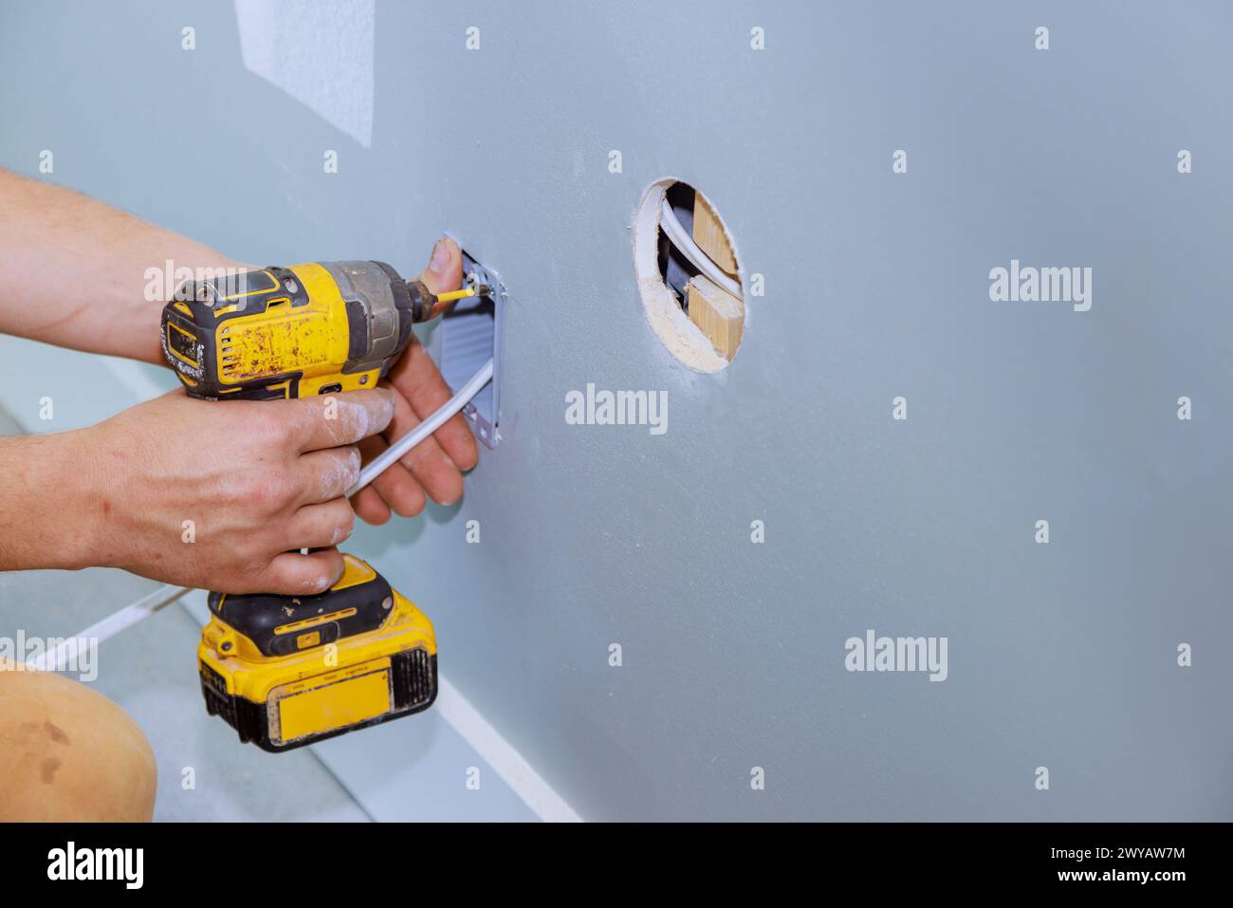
Is the drill battery pack small enough across to fit a 4.4 cm opening?
Answer:
No.
Could you tell me how long the round hole in wall is in the real world?
Answer:
8.4 cm.
Kindly provide the distance between the drill battery pack at 316,661 and the round hole in wall at 689,274.
Answer:
26.4 cm.
Please estimate the real-world length of the drill battery pack, taking its longest visible dimension.
Answer:
11.4 cm.
How far does the yellow and black drill at 361,613 sit from the white wire at 362,481?
Answer:
6.5 cm.
What is the maximum extent of the electrical box?
Answer:
10.3 cm.
